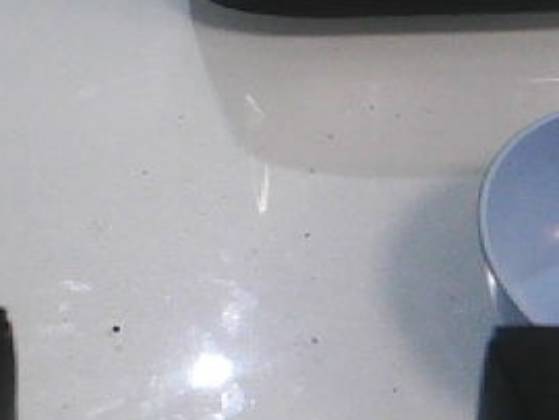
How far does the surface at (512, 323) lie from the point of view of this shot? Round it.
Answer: Around 35 centimetres.
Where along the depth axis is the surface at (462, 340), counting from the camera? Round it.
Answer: Around 39 centimetres.
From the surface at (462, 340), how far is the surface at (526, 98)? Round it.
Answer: Around 14 centimetres.
